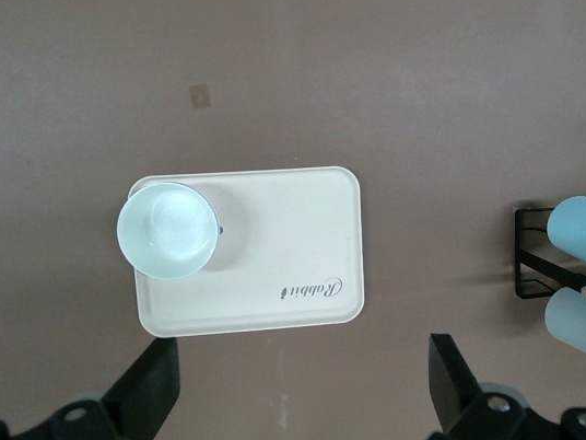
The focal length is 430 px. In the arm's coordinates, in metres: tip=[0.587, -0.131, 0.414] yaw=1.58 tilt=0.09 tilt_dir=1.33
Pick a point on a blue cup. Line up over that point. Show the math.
Blue cup: pixel (585, 228)
Where the gripper would land: (299, 195)
Error right in the picture ≈ 0.327 m
Error up in the picture ≈ -0.032 m
Picture right, in the arm's axes = (cos(yaw), sin(yaw)) = (cos(1.58), sin(1.58)) = (-0.009, 1.000)
Picture up, in the arm's axes = (-sin(yaw), cos(yaw)) = (-1.000, -0.009)
Move = error right * picture right + error up * picture up = 0.327 * (-0.009, 1.000) + (-0.032) * (-1.000, -0.009) = (0.029, 0.327) m
New position = tip + move = (0.587, -0.131) + (0.029, 0.327) = (0.616, 0.196) m
Length of the move = sqrt(0.029^2 + 0.327^2) = 0.328 m
Lined up before the move (within 0.02 m)? 0.328 >= 0.02, so no
